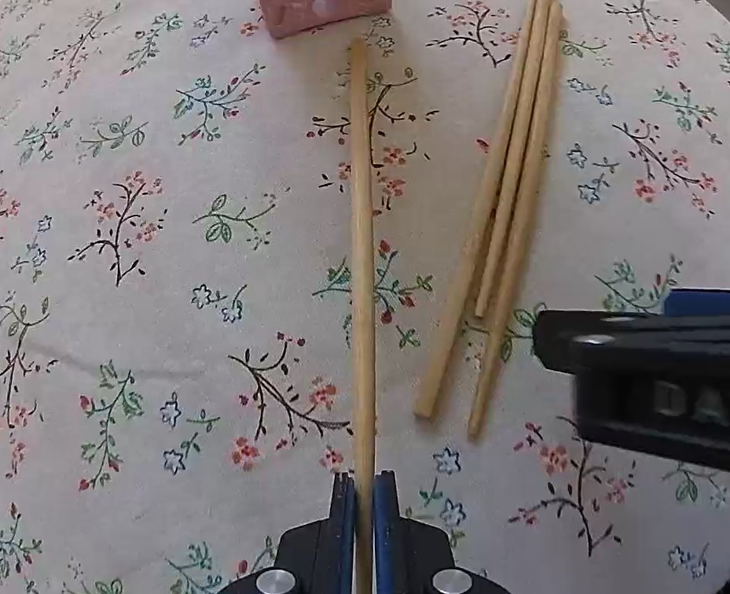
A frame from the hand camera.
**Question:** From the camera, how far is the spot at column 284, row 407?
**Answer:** It's 17.1 cm away.

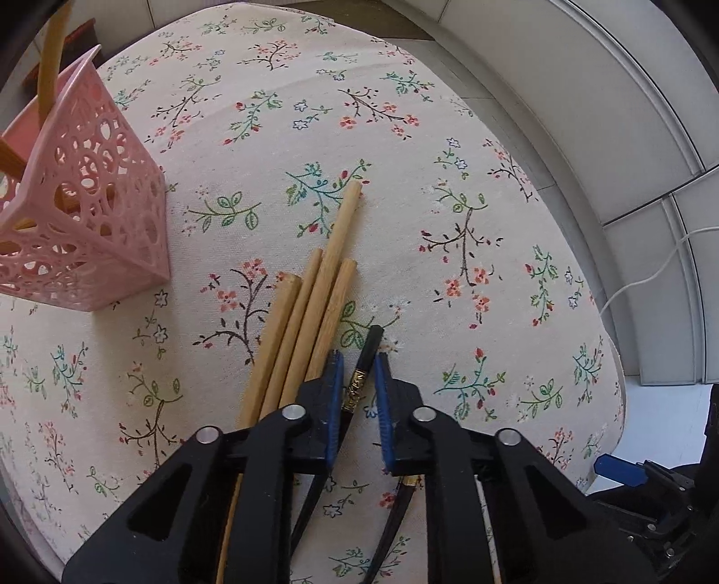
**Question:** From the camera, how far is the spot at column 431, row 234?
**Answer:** It's 14.5 cm away.

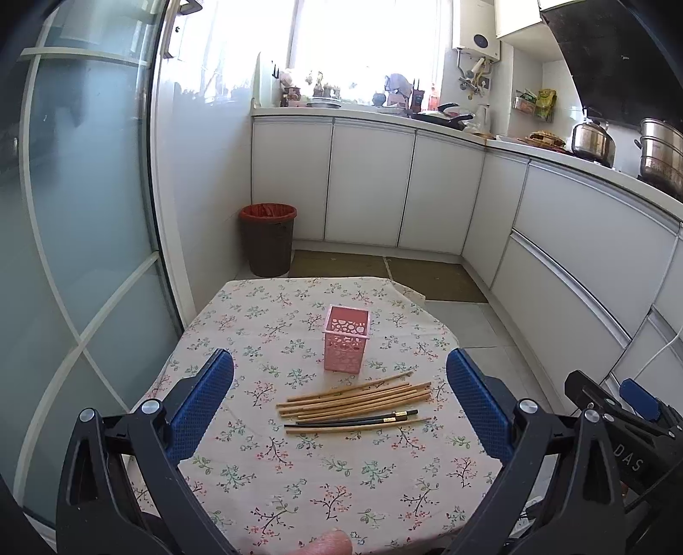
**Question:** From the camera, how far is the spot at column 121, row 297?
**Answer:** It's 31.7 cm away.

